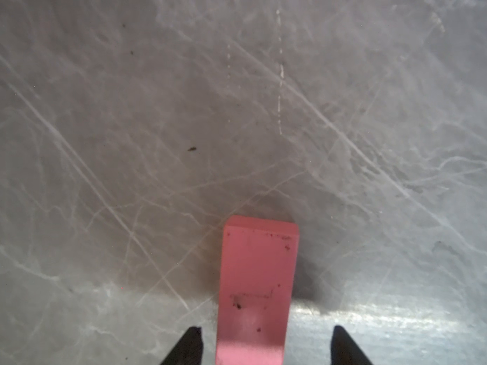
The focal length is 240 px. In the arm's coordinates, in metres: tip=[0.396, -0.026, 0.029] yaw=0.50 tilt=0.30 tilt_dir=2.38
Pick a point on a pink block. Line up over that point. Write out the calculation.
Pink block: at (259, 251)
Going straight down, the gripper lands at: (264, 339)
Offset right in the image ≈ -0.001 m
Offset up in the image ≈ 0.035 m
Image right, in the arm's axes = (cos(yaw), sin(yaw)) = (cos(0.50), sin(0.50)) = (0.878, 0.479)
Image up, in the arm's axes = (-sin(yaw), cos(yaw)) = (-0.479, 0.878)
Move = offset right × image right + offset up × image up = -0.001 × (0.878, 0.479) + 0.035 × (-0.479, 0.878) = (-0.018, 0.030) m
New position = tip + move = (0.396, -0.026) + (-0.018, 0.030) = (0.378, 0.004) m
Length of the move = √((-0.018)² + 0.030²) = 0.035 m
Already lined up (within 0.02 m)? 0.035 ≥ 0.02, so no
